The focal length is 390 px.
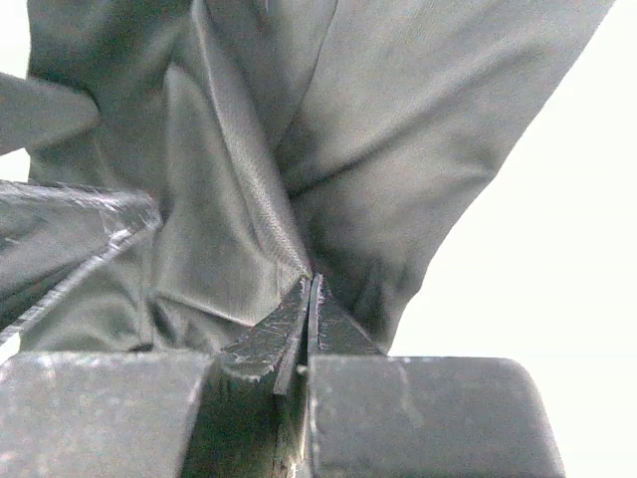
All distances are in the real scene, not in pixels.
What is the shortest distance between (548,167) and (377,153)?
67mm

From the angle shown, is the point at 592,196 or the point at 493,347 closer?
the point at 592,196

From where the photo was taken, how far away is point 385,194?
0.549ft

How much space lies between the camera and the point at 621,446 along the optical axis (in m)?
0.180

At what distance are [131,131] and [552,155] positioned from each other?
0.190m

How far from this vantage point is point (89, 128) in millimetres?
196

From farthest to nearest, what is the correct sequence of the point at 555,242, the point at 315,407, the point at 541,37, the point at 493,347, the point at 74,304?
the point at 74,304 > the point at 493,347 > the point at 555,242 > the point at 541,37 > the point at 315,407

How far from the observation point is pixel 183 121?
180mm

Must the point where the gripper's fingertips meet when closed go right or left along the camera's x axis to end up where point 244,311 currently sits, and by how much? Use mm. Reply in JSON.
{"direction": "left", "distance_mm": 37}

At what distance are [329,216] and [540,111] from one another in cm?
9.3

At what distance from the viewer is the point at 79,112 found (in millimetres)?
189

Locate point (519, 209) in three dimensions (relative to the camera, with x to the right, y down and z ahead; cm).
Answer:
(7.9, -1.1, 16.0)

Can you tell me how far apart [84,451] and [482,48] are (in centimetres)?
15.9

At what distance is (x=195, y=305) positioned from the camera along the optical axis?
0.206 m

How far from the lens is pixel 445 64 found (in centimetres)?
14.6

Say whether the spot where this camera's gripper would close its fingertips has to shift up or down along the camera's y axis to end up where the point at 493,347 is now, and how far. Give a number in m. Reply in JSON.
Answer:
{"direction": "down", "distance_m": 0.033}

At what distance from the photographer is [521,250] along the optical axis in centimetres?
16.5

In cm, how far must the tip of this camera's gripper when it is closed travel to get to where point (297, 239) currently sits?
2.6

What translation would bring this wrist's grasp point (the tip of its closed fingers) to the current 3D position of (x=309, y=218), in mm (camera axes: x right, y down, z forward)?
(-3, -27, 30)

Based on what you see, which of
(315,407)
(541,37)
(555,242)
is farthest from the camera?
(555,242)

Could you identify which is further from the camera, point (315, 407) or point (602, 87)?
point (602, 87)

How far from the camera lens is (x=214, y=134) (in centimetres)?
17.8

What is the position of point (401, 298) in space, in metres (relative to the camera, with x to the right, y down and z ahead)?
(0.034, 0.028, 0.179)

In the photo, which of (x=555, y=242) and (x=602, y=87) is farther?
(x=555, y=242)

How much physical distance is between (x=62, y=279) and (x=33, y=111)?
0.330 feet

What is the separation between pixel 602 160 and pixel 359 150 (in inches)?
3.65

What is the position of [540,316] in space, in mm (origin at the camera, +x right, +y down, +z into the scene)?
(94, 35, 171)
